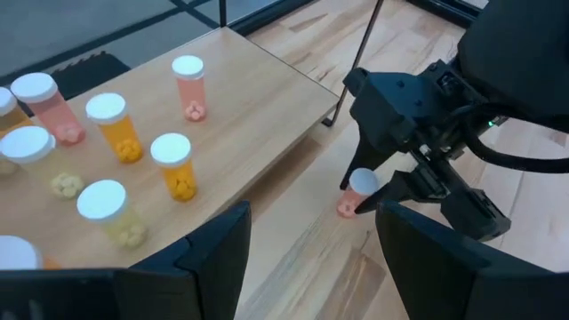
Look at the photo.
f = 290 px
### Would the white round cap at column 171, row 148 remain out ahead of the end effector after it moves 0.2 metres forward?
No.

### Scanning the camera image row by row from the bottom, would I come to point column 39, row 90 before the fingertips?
No.

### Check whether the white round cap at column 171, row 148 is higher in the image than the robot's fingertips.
Yes.

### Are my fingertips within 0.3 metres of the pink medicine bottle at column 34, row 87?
Yes.

